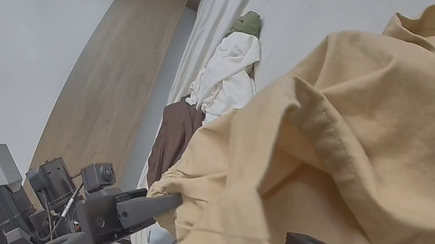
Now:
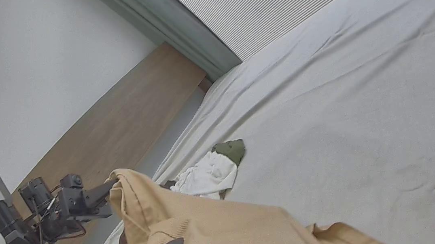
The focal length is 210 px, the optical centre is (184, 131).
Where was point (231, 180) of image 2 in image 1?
[256, 52]
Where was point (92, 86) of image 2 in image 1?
[73, 38]
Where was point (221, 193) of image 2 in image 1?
[248, 69]
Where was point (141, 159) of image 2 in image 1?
[149, 92]
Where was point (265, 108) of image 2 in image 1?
out of view
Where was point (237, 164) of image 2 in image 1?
[256, 35]
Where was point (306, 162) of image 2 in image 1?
out of view
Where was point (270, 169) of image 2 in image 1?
[302, 15]
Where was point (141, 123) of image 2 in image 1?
[137, 56]
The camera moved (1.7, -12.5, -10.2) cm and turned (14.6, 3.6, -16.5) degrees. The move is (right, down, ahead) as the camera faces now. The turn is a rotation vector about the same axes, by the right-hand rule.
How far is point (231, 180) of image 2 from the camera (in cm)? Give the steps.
Same point in image 1: (256, 52)
Lens distortion: too large to triangulate
Depth by eye: about 48.0 cm
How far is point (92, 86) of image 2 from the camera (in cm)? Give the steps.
Same point in image 1: (73, 38)
Lens distortion: too large to triangulate
Depth by eye: about 116.2 cm
